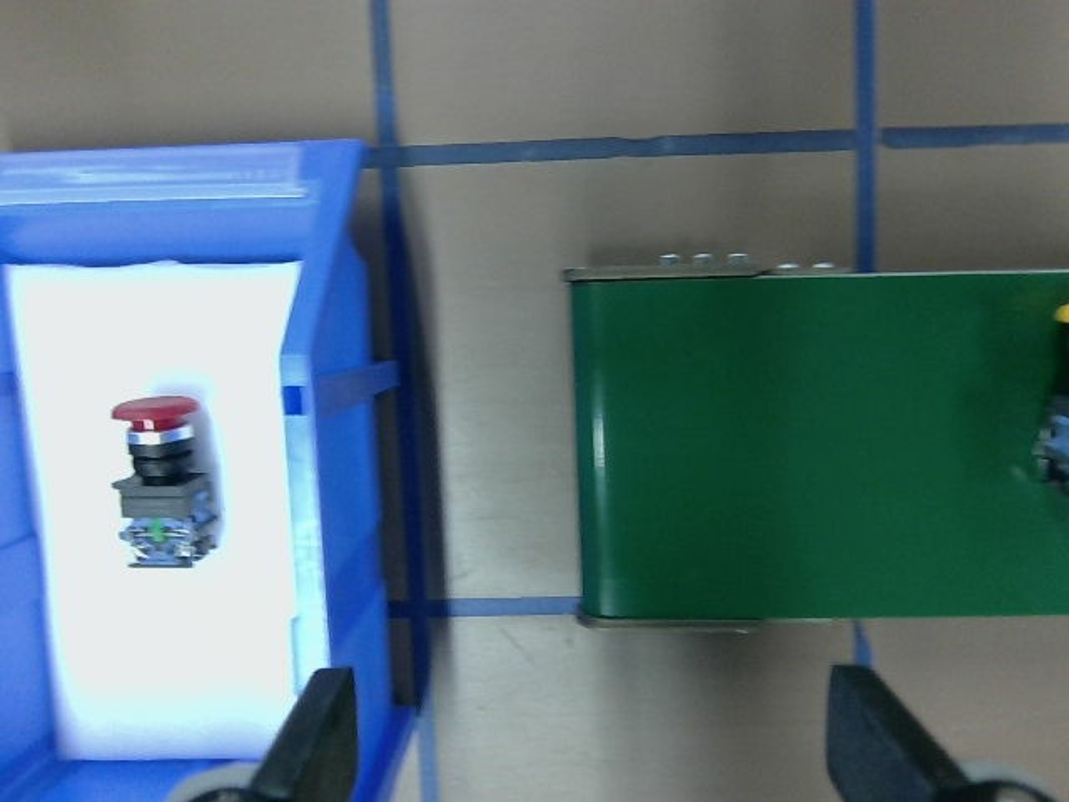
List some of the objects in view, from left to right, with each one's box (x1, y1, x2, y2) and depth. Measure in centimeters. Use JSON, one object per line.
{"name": "blue plastic bin", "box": [0, 140, 411, 802], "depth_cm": 33.7}
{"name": "white foam sheet", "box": [7, 262, 299, 759], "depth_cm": 40.1}
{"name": "green conveyor belt", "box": [571, 271, 1069, 620], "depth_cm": 33.9}

